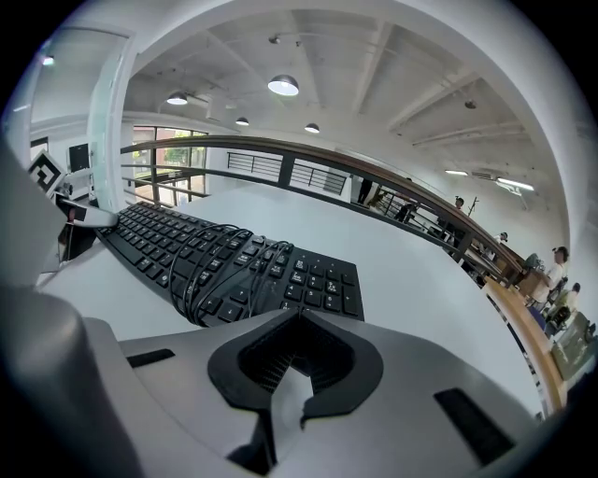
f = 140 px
The picture puts the keyboard at [168, 237] at a depth of 139 mm.
From where the picture was taken, point [267, 117] is about 3978 mm away.
The z-distance from the camera to point [218, 312] is 94 mm.
The Euclidean distance from the keyboard at [168, 237] to point [267, 117] measures 5860 mm.
The distance between the lens and point [270, 252] is 169 mm.
